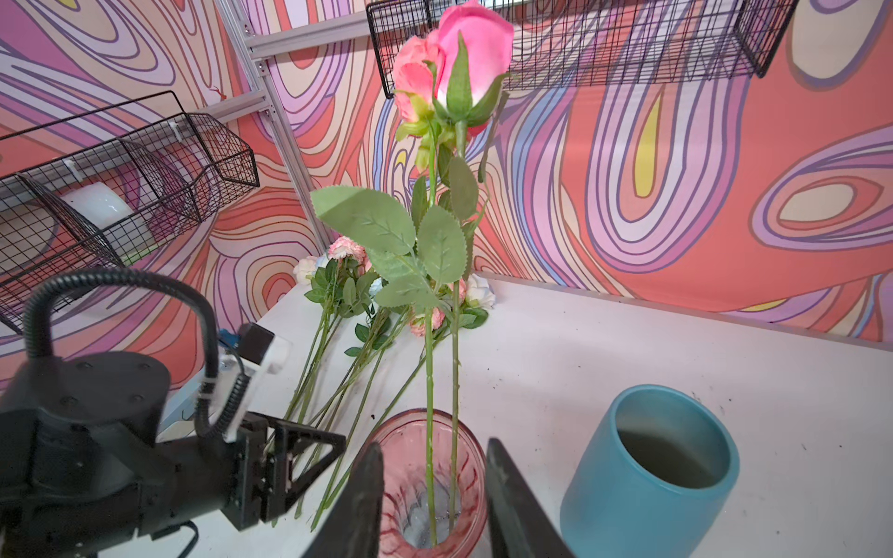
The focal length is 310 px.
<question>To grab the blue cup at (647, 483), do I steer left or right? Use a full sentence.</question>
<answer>To line up with the blue cup at (647, 483), the gripper must shift right.</answer>
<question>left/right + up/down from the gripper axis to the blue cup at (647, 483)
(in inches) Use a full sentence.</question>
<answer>To center the blue cup at (647, 483) on the tool axis, the gripper moves 5.2 inches to the right and 4.0 inches down.</answer>
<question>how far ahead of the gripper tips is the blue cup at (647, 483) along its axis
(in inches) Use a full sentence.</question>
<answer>Along the gripper's pointing direction, the blue cup at (647, 483) lies ahead of the fingertips by 2.3 inches.</answer>
